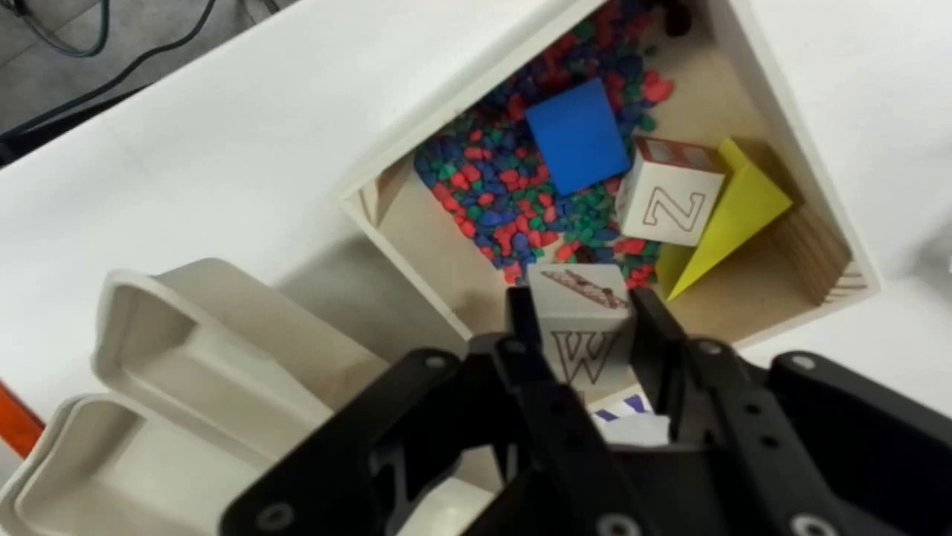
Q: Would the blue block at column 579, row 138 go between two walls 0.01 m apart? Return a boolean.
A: False
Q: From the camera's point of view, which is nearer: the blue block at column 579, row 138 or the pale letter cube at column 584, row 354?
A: The pale letter cube
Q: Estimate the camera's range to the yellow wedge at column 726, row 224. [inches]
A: 8.0 in
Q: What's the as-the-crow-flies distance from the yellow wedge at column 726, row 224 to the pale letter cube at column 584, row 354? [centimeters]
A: 8.3 cm
